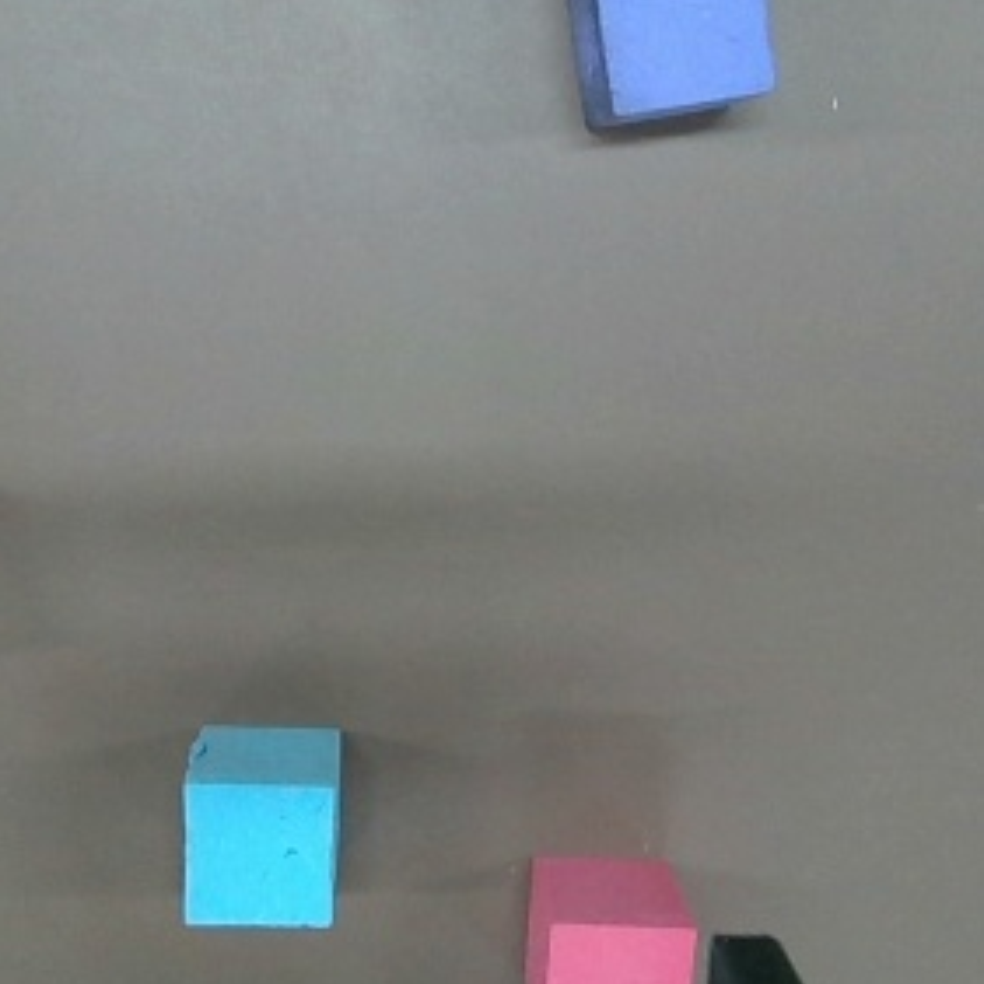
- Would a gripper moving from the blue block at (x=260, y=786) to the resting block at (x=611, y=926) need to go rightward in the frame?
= yes
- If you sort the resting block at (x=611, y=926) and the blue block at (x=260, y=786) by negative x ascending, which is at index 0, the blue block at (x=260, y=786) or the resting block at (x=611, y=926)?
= the resting block
